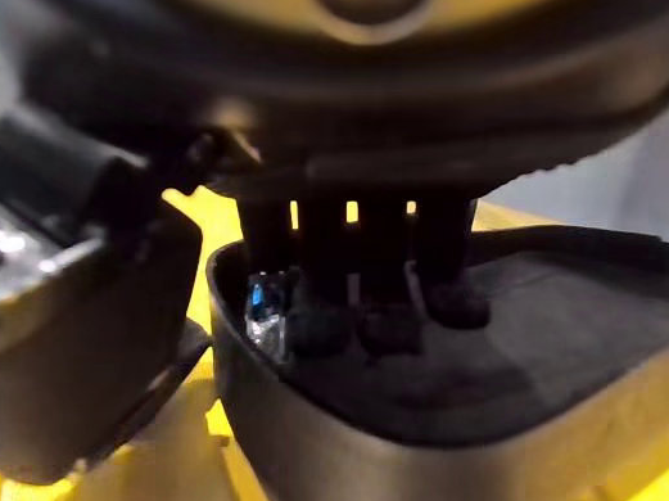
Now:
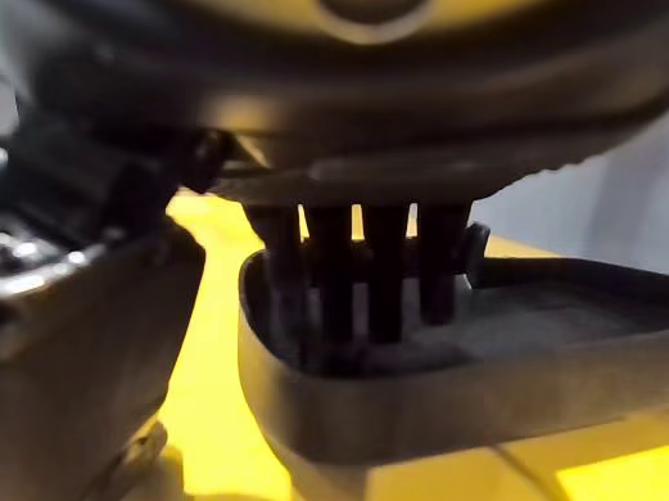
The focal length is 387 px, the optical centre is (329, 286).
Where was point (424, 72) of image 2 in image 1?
on the gripper
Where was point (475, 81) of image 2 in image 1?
on the gripper
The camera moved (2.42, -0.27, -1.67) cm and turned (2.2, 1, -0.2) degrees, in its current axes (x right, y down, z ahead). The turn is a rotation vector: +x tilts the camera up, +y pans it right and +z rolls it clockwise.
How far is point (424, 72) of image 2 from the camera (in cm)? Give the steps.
In image 1: it moves with the camera, so can't triangulate
Depth by eye ≈ 4.9 cm
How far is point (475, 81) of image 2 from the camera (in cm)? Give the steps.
In image 1: it moves with the camera, so can't triangulate
Depth by eye ≈ 5.0 cm
